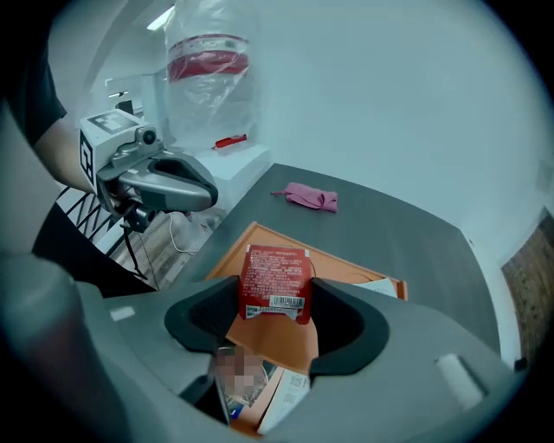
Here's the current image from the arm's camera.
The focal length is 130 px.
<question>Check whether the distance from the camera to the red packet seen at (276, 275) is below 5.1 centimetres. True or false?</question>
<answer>false</answer>
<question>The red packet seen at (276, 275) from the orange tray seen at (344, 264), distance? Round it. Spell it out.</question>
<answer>eleven centimetres</answer>
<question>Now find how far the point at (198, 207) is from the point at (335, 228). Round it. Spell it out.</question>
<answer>thirty centimetres</answer>
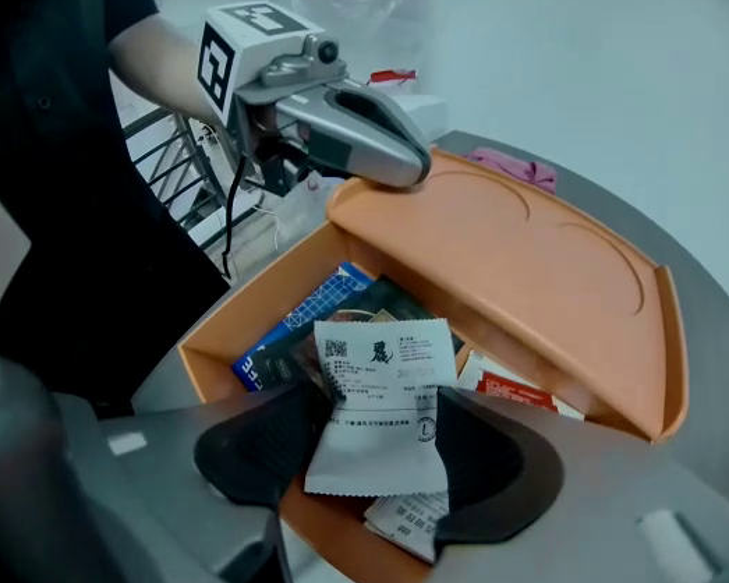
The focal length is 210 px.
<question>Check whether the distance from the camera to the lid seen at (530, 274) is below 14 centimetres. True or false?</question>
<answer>true</answer>
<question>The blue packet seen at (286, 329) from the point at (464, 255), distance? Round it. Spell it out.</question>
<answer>thirteen centimetres</answer>
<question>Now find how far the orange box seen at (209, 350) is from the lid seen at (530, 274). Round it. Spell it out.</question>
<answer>nineteen centimetres</answer>
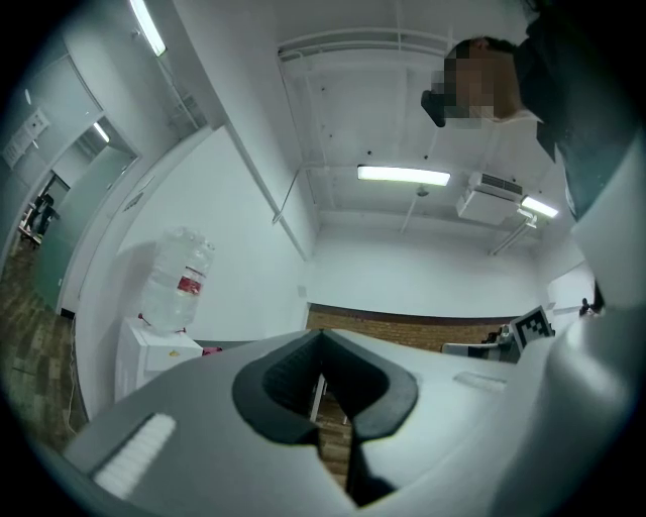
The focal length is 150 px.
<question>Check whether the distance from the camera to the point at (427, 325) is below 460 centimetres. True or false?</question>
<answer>true</answer>
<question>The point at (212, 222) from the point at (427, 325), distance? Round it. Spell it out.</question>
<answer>three hundred centimetres</answer>
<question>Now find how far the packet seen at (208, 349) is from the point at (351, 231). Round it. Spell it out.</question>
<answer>two hundred seventy-six centimetres</answer>
